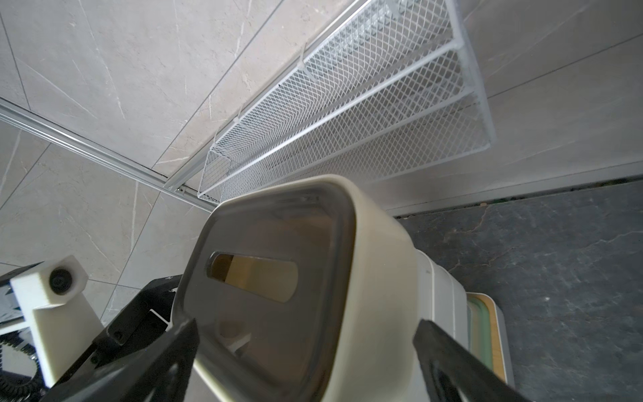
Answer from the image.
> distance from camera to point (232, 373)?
About 11.8 cm.
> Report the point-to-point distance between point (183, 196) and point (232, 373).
71.3 cm
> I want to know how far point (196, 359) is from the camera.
14.1 cm, roughly.
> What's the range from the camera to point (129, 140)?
54.0 cm.
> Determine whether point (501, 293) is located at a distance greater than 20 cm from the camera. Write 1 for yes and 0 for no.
1
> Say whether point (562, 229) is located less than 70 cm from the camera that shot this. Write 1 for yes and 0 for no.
1
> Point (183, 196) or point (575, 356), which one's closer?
Point (575, 356), it seems.
